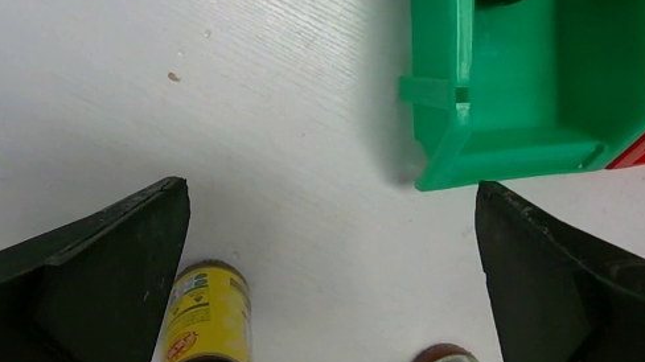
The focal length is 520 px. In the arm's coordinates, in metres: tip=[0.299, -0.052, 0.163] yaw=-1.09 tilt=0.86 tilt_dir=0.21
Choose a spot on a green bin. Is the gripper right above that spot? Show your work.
Green bin: pixel (547, 83)
Spot straight below the gripper: (262, 146)
Error right in the image ~ 0.179 m
Error up in the image ~ 0.036 m
Image right, in the arm's axes = (cos(yaw), sin(yaw)) = (cos(-1.09), sin(-1.09)) = (0.462, -0.887)
Image up, in the arm's axes = (-sin(yaw), cos(yaw)) = (0.887, 0.462)
Move = error right * image right + error up * image up = 0.179 * (0.462, -0.887) + 0.036 * (0.887, 0.462) = (0.115, -0.142) m
New position = tip + move = (0.299, -0.052) + (0.115, -0.142) = (0.414, -0.194) m
Length of the move = sqrt(0.115**2 + (-0.142)**2) = 0.183 m
Lined up (within 0.02 m)? 0.183 >= 0.02, so no
